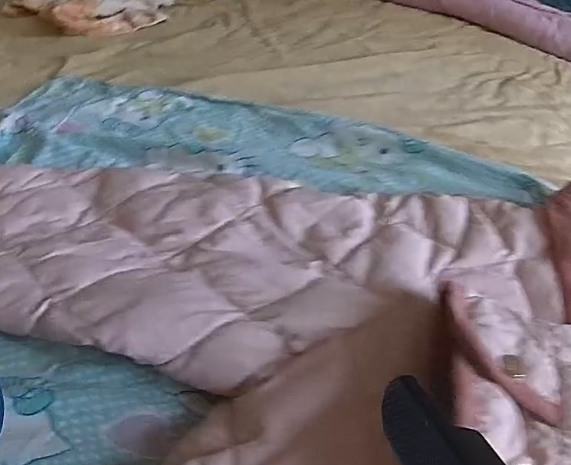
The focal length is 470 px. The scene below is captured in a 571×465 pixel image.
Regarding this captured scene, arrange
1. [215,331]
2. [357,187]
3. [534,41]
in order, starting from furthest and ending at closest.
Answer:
[534,41], [357,187], [215,331]

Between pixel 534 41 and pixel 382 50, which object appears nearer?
pixel 382 50

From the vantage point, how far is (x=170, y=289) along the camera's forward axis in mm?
247

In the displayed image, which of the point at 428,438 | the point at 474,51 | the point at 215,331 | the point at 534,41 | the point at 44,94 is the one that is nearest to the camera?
the point at 428,438

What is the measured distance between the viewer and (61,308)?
0.754ft

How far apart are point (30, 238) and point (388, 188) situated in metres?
0.284

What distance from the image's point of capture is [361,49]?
0.691 m

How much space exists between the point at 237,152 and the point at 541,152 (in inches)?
15.03

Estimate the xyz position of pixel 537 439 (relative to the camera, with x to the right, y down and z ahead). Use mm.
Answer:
(129, 97, 192)

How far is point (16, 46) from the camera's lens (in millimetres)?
671

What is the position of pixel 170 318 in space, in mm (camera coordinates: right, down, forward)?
(-58, 43, 230)

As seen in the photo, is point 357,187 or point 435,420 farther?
point 357,187

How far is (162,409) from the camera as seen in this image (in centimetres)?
23.8

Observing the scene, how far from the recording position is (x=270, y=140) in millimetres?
447

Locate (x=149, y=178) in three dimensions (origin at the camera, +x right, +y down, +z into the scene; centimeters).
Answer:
(-10.2, -4.1, 34.2)

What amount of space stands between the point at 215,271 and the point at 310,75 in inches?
15.66

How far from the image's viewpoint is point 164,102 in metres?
0.498

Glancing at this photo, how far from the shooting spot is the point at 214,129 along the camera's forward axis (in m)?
0.459

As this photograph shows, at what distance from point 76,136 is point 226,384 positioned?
1.033 feet

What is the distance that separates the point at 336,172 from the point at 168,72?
29.8 cm

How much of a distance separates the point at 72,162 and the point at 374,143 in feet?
0.937

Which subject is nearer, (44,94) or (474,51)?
(44,94)

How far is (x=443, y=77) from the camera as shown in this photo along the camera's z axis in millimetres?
643
